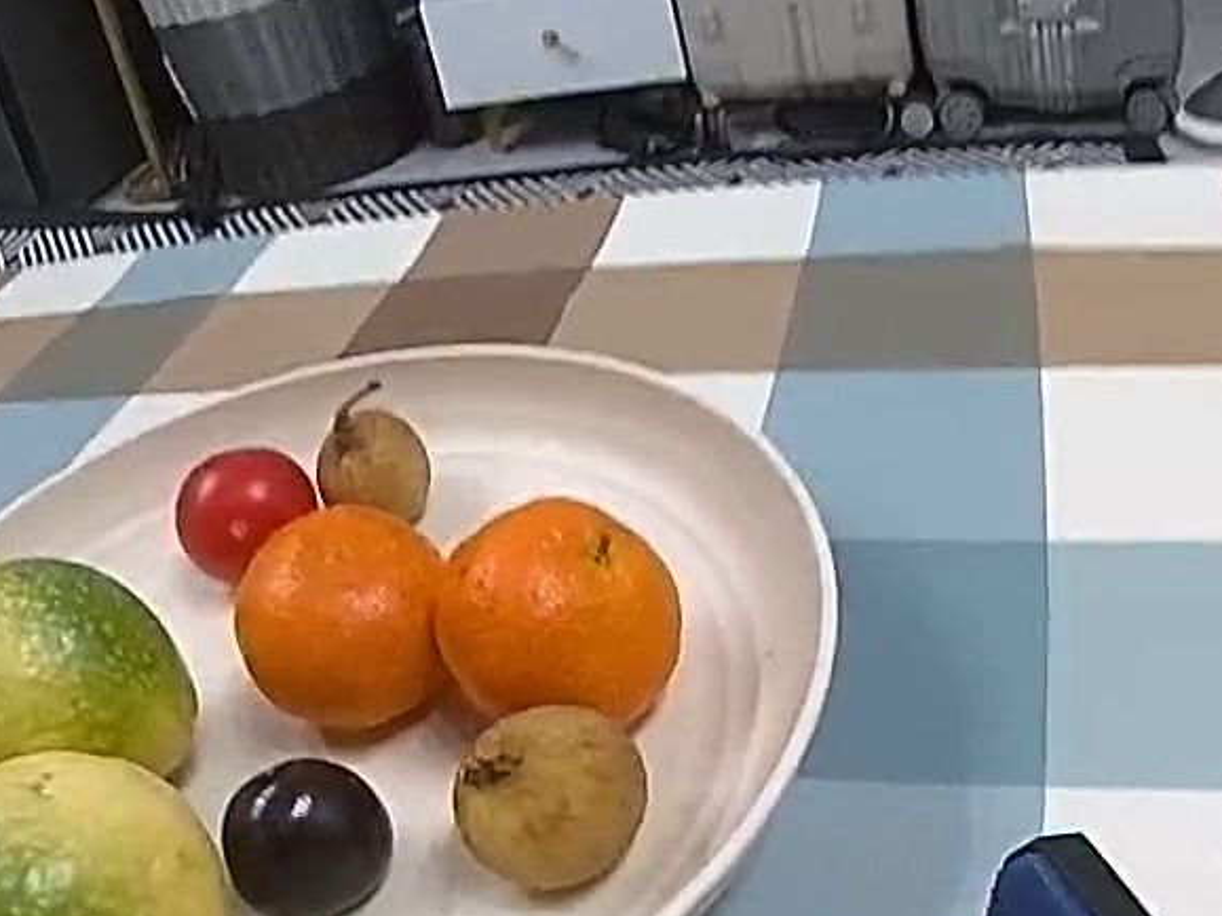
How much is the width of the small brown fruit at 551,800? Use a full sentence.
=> The estimated width of the small brown fruit at 551,800 is 0.028 meters.
